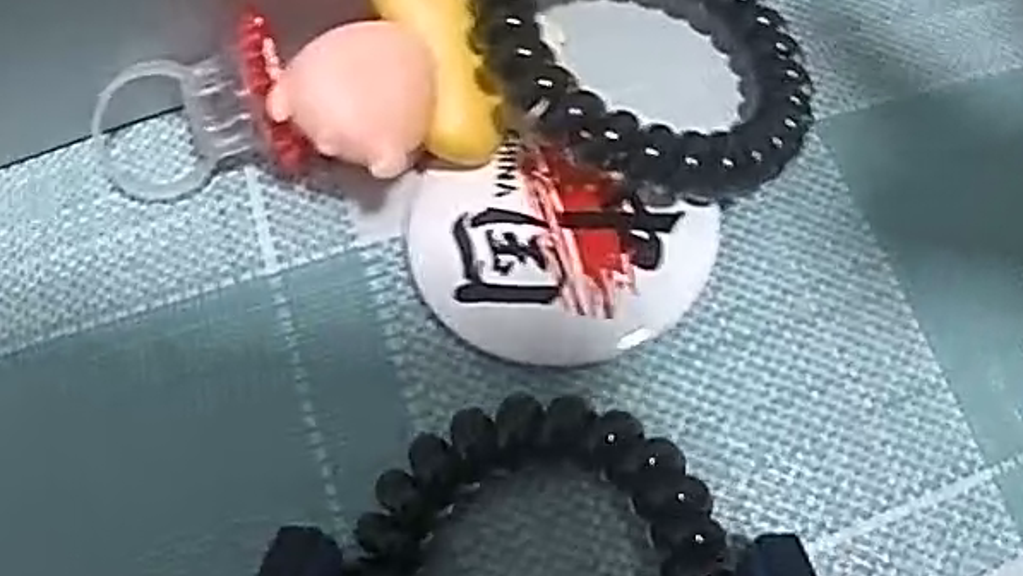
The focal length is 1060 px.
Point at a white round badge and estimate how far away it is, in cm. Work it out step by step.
Position in the image: (538, 261)
Edges: (408, 213), (686, 311)
Apparent size = sqrt((686 - 408)^2 + (311 - 213)^2) = 295 px
True size ≈ 4.0 cm
Distance from the camera = focal length * true size / apparent size = 1060 * 4.0 / 295 = 14.4 cm
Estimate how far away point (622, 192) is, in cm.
14.2
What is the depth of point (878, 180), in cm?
15.2
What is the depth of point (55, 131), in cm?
14.8
